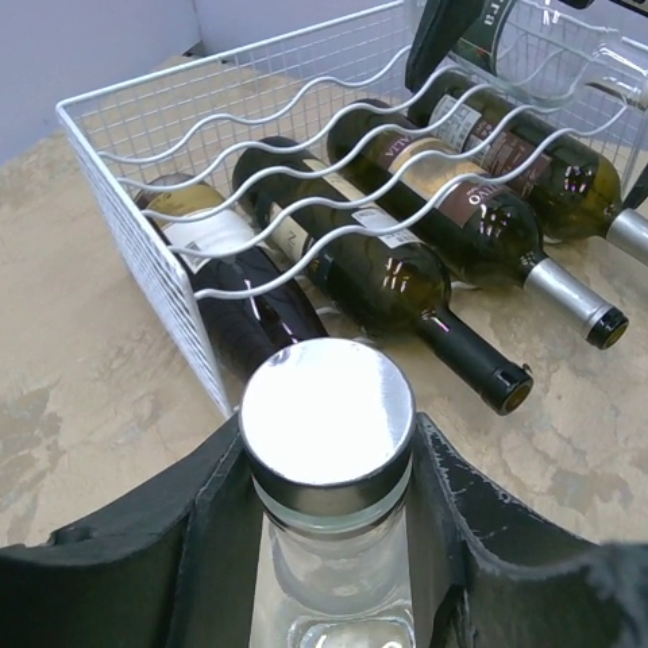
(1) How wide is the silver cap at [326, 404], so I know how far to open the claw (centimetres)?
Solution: 3.1 centimetres
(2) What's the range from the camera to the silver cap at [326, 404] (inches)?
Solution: 4.3 inches
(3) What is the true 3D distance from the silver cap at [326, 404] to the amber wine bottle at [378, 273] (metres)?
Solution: 0.275 metres
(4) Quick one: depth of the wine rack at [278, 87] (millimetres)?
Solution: 696 millimetres
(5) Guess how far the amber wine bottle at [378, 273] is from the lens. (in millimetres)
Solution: 379 millimetres
